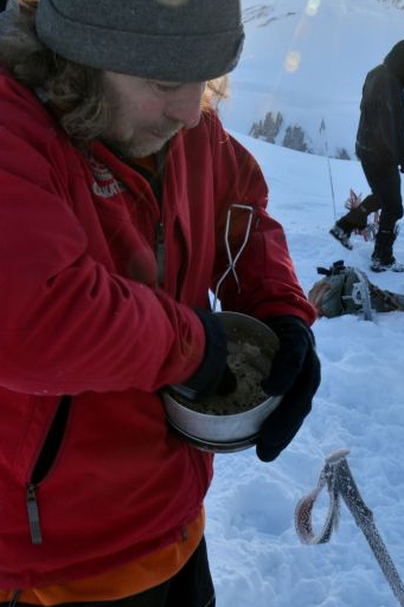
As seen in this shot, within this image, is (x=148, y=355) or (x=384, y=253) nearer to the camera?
(x=148, y=355)

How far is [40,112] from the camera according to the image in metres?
1.06

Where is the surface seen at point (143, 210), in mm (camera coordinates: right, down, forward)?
(-108, -175, 1292)

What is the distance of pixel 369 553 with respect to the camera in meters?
2.81

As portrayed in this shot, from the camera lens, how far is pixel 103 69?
3.64 feet

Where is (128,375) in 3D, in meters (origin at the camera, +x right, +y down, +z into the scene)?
(-0.11, 0.11, 1.07)

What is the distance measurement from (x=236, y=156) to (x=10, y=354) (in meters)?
0.84

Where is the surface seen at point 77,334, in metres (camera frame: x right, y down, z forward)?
(-0.17, 0.04, 0.97)

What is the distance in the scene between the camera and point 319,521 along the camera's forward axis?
2995 millimetres

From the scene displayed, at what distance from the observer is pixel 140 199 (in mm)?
1272

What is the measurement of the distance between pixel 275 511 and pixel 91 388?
2184mm

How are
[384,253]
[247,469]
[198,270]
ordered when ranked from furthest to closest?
[384,253]
[247,469]
[198,270]

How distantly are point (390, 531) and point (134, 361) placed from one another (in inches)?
91.8

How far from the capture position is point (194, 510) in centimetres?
148

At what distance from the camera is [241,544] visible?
2810mm

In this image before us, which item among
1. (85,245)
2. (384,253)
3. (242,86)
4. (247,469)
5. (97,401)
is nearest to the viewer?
(85,245)

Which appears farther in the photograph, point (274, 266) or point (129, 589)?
point (274, 266)

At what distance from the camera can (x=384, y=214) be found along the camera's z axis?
7.26 meters

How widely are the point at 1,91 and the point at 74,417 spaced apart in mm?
528

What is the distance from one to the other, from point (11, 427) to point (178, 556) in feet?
1.70

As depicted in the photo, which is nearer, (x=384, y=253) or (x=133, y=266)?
(x=133, y=266)

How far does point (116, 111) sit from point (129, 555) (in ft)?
2.65

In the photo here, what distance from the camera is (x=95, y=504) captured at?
4.06ft
